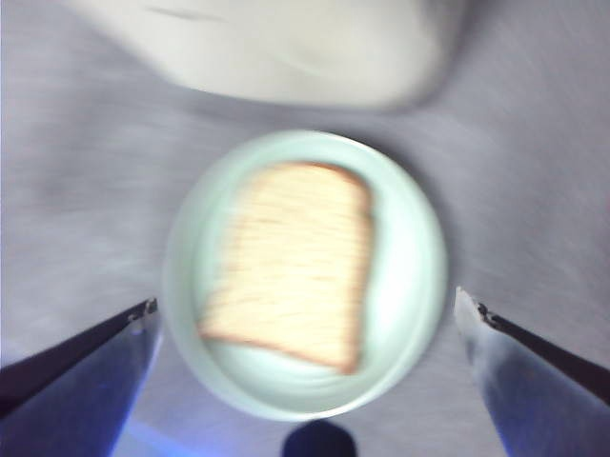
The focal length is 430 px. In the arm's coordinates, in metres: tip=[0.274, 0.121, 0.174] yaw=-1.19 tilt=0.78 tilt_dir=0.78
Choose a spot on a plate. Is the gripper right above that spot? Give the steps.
Plate: at (419, 248)
Spot straight below the gripper: (400, 346)
Offset right in the picture ≈ 0.019 m
Offset up in the picture ≈ 0.059 m
Picture right, in the arm's axes = (cos(yaw), sin(yaw)) = (cos(-1.19), sin(-1.19)) = (0.372, -0.928)
Picture up, in the arm's axes = (-sin(yaw), cos(yaw)) = (0.928, 0.372)
Move = offset right × picture right + offset up × picture up = 0.019 × (0.372, -0.928) + 0.059 × (0.928, 0.372) = (0.062, 0.004) m
New position = tip + move = (0.274, 0.121) + (0.062, 0.004) = (0.336, 0.125) m
Length of the move = √(0.062² + 0.004²) = 0.062 m
Lined up (within 0.02 m)? 0.062 ≥ 0.02, so no
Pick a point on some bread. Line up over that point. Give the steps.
Bread: at (295, 263)
Spot straight below the gripper: (400, 346)
Offset right in the picture ≈ -0.065 m
Offset up in the picture ≈ 0.055 m
Picture right, in the arm's axes = (cos(yaw), sin(yaw)) = (cos(-1.19), sin(-1.19)) = (0.372, -0.928)
Picture up, in the arm's axes = (-sin(yaw), cos(yaw)) = (0.928, 0.372)
Move = offset right × picture right + offset up × picture up = -0.065 × (0.372, -0.928) + 0.055 × (0.928, 0.372) = (0.027, 0.081) m
New position = tip + move = (0.274, 0.121) + (0.027, 0.081) = (0.301, 0.202) m
Length of the move = √(0.027² + 0.081²) = 0.085 m
Lined up before moving (within 0.02 m)? 0.085 ≥ 0.02, so no
